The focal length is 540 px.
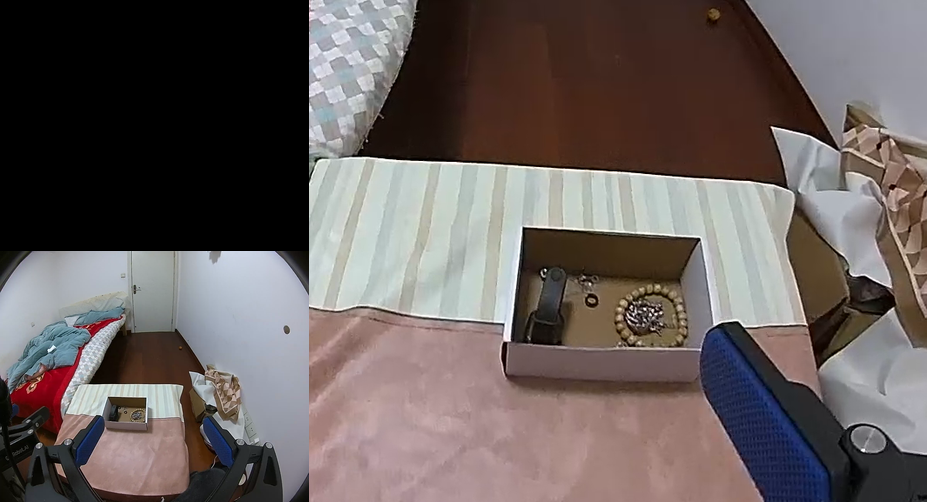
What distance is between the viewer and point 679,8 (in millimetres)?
1816

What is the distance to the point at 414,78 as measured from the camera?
1354mm

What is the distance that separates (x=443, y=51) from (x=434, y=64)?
0.074m

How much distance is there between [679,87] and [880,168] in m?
0.699

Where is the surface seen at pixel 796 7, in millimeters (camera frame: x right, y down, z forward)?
(580, -694, 1441)

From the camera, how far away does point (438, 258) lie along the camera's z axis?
0.522 metres

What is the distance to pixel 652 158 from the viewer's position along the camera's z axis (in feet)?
4.309

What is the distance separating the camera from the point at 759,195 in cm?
66.0

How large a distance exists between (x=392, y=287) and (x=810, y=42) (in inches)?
53.47

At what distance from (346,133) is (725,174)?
0.945 metres

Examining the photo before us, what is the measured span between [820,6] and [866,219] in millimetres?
690

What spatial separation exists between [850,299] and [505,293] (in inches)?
26.11

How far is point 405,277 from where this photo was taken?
50.2 cm

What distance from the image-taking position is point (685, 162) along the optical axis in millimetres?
1329

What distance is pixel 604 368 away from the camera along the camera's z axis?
45.5cm

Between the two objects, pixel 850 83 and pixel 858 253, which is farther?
pixel 850 83

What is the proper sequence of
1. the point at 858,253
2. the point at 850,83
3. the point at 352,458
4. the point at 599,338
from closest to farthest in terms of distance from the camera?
the point at 352,458 → the point at 599,338 → the point at 858,253 → the point at 850,83

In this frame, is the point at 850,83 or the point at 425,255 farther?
the point at 850,83

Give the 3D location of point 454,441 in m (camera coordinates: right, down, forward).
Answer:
(-0.129, 0.166, 0.421)

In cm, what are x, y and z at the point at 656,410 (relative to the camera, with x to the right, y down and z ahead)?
(4.0, 14.5, 47.4)

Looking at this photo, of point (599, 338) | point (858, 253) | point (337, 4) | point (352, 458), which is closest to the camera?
point (352, 458)

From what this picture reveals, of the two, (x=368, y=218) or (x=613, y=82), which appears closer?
(x=368, y=218)

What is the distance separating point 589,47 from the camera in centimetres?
156.4
